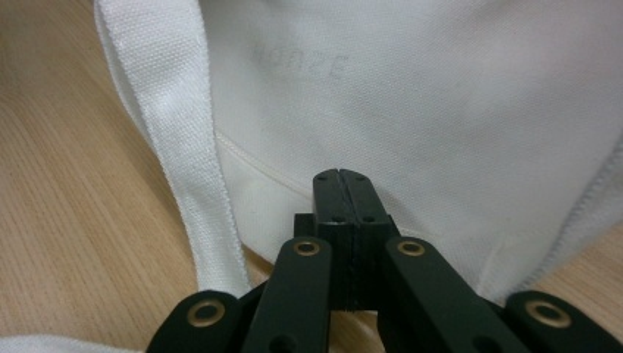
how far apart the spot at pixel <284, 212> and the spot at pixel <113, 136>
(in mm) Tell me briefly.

91mm or so.

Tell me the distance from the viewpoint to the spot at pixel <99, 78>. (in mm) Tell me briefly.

161mm.

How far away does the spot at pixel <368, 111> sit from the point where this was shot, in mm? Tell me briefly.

It's roughly 130mm from the lens.

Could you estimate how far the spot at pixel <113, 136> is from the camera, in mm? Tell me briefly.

That's 140mm.

